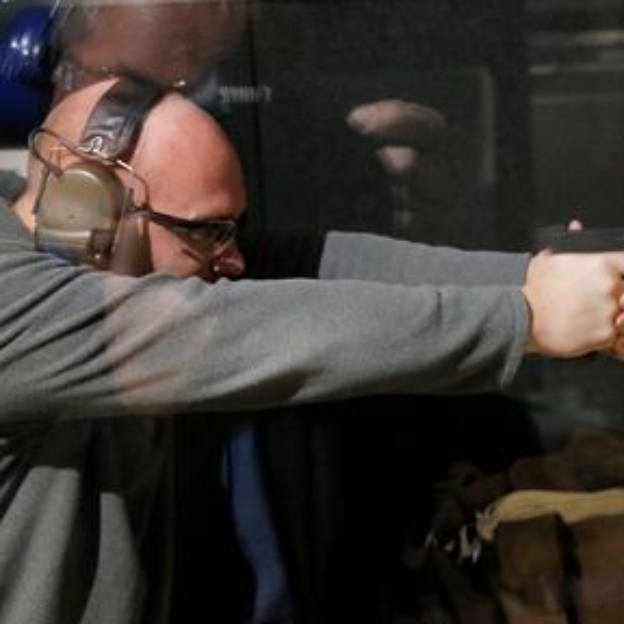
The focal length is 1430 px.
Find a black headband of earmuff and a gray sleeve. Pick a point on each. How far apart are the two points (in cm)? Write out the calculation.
Black headband of earmuff: at (120, 118), depth ≈ 130.7 cm
Gray sleeve: at (196, 343), depth ≈ 125.7 cm
Gap across the image ≈ 22.0 cm
Depth gap = 130.7 - 125.7 = 5.0 cm
Total distance = √(gap across the image² + depth gap²) = √(22.0² + 5.0²) = 22.6 cm
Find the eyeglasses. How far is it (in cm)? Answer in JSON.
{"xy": [196, 230], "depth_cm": 134.4}
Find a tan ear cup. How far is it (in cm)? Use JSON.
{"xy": [81, 213], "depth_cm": 130.0}
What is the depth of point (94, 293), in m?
1.251
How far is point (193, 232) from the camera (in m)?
1.343
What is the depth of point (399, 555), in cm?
173.7
